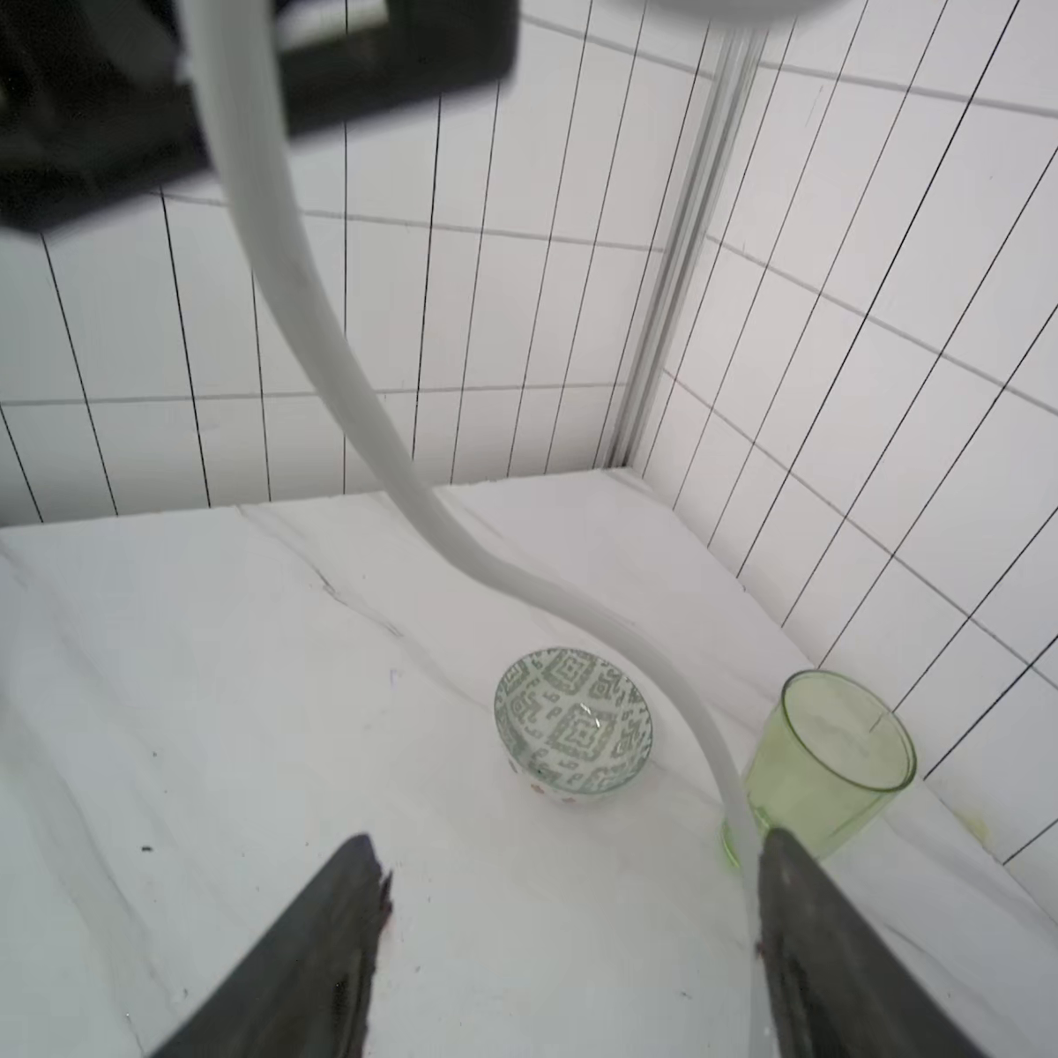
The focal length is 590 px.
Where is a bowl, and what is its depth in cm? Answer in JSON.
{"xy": [572, 718], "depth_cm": 47.4}
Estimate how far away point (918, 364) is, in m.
0.52
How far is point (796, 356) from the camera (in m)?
0.62
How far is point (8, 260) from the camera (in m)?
0.45
